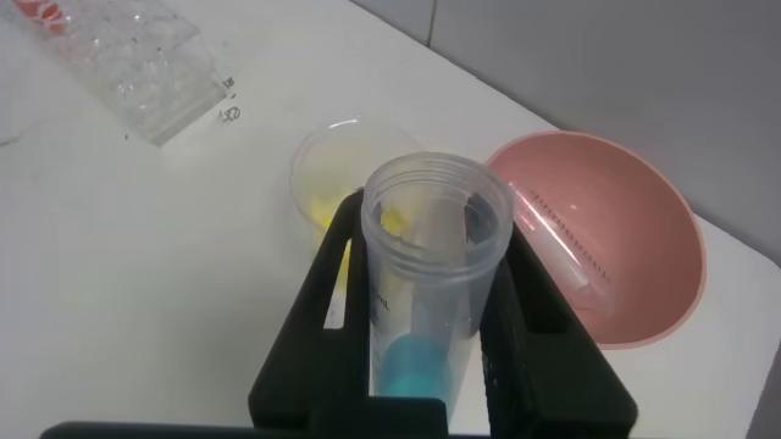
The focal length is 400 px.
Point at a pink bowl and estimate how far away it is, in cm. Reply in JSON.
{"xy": [619, 205], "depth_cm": 29.5}
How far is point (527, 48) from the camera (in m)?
0.341
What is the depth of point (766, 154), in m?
0.279
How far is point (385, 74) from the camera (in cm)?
39.6
